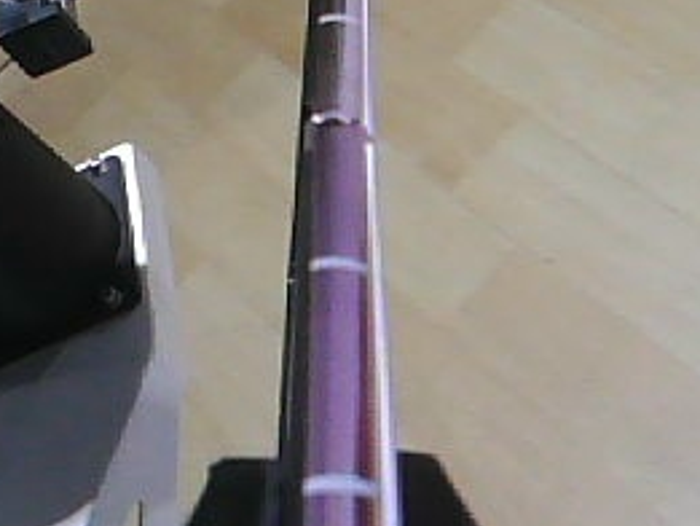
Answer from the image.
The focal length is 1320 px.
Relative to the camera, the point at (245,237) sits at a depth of 5 feet.
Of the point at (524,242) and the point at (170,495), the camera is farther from the point at (524,242).
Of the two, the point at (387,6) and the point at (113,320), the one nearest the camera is the point at (113,320).
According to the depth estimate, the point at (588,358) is 4 feet from the camera.
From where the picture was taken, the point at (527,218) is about 5 feet away.
